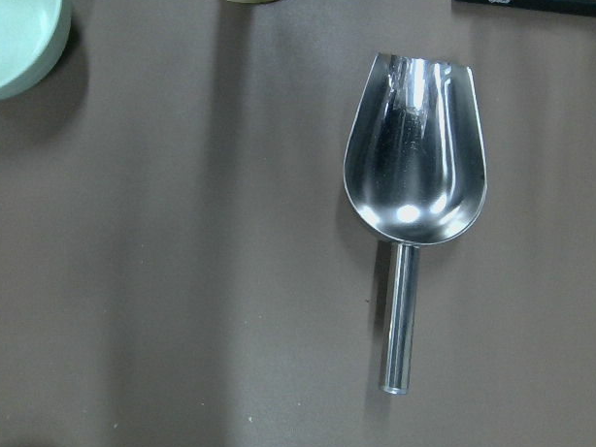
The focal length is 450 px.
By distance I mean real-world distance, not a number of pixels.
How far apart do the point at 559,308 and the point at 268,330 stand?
8.64 inches

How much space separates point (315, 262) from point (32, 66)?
0.742ft

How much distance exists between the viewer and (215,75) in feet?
1.098

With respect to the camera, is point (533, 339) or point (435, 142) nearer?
point (435, 142)

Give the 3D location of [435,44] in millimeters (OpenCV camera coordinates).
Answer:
(104, -137, 342)

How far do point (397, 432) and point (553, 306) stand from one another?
15.1 centimetres

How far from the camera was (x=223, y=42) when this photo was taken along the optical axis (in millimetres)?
336

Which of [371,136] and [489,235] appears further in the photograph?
[489,235]

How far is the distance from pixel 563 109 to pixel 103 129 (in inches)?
13.67

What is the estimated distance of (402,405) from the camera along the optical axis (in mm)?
330

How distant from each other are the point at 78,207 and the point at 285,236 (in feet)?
0.502

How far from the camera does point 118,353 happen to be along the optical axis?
0.324m

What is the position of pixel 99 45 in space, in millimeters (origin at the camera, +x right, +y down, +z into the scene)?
(-147, -132, 333)

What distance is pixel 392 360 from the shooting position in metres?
0.280

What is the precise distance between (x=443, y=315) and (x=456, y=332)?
0.63 inches

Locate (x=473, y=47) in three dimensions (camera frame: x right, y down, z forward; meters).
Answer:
(0.134, -0.135, 0.343)

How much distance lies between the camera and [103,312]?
0.325m

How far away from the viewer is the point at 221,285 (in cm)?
32.9

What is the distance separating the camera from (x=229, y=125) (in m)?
0.334

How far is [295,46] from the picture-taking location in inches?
13.31
